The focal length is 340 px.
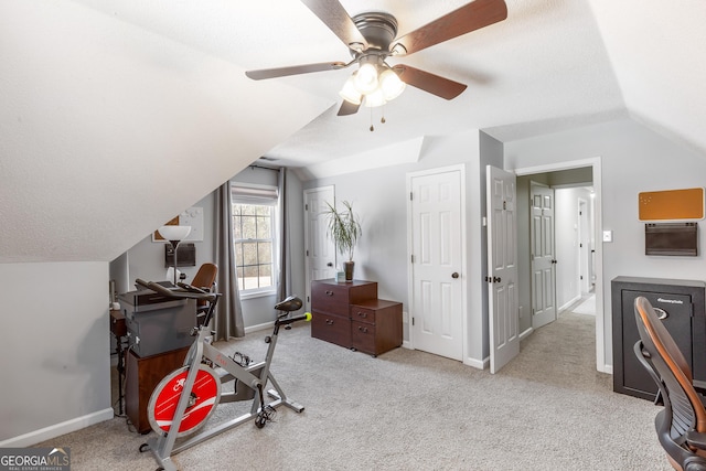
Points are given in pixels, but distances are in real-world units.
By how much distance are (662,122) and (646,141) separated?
0.60 meters

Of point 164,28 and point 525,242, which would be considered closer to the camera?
point 164,28

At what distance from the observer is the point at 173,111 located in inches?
75.2

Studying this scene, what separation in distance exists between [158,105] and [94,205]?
84cm

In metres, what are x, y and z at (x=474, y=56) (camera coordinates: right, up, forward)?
(0.69, 1.01, 1.95)

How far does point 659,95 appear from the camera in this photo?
6.25ft

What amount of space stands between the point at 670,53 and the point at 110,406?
12.6ft

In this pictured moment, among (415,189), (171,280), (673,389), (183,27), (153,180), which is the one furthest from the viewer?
(415,189)

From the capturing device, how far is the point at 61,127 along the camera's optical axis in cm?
168

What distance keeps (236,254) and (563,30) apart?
4.21m

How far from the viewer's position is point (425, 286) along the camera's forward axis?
151 inches

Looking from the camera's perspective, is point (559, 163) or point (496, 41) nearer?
point (496, 41)

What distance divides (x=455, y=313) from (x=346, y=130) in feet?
7.15

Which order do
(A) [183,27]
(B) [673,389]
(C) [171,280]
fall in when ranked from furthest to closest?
(C) [171,280] → (A) [183,27] → (B) [673,389]

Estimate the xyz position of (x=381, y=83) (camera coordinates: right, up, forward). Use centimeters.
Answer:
(13, 70, 158)

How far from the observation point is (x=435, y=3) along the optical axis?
4.87ft

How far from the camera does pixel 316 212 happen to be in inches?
201

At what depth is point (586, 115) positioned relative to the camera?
2893mm

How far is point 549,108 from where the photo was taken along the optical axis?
2.75 meters

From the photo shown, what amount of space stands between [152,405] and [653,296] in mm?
3525

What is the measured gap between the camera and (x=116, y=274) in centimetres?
338

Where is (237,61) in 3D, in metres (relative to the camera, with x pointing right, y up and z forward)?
(-0.65, 0.98, 1.93)

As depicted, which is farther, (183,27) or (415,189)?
(415,189)
